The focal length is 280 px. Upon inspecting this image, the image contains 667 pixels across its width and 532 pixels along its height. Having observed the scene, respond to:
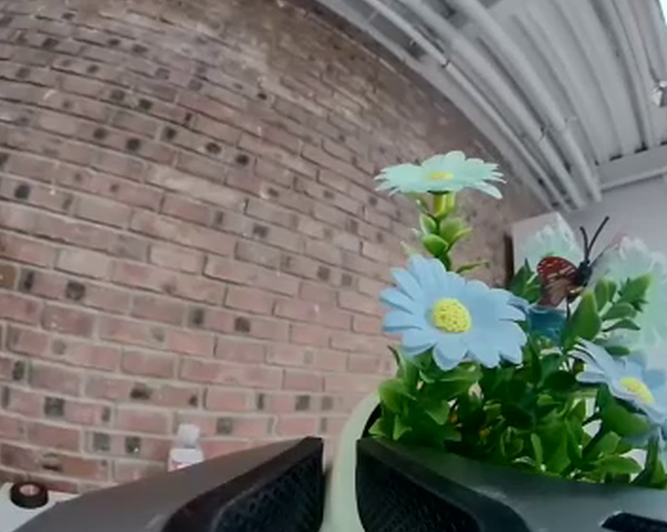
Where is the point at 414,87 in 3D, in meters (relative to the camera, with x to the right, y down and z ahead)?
(0.388, -0.869, 1.268)

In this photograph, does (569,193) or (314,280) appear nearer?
(314,280)

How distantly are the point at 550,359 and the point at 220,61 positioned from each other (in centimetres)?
98.9

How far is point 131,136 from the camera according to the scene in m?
0.564

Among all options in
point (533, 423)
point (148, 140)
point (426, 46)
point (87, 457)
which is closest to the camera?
point (533, 423)

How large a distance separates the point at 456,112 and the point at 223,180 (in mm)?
1400

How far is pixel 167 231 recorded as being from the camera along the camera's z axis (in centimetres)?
57.9

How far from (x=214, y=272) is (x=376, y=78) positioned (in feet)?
3.439

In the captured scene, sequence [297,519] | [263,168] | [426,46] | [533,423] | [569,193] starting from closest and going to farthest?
[297,519], [533,423], [263,168], [426,46], [569,193]

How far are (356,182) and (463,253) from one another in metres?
0.610

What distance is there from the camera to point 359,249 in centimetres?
87.0

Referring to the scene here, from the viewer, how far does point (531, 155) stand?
5.474 feet

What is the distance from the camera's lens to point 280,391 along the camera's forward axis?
645 mm

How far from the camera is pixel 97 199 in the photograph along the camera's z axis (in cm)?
50.4

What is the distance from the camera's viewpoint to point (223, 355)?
0.593 m

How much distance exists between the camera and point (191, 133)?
2.125 feet

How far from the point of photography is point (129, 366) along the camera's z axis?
48.0 centimetres

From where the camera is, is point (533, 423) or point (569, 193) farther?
point (569, 193)

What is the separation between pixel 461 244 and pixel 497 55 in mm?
990

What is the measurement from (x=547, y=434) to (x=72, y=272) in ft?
2.355

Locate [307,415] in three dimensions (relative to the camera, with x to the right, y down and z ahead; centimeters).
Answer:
(-6.8, 38.4, 66.9)

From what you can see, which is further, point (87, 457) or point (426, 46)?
point (426, 46)

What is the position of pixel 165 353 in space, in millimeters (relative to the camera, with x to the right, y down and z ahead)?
(-351, 177, 526)
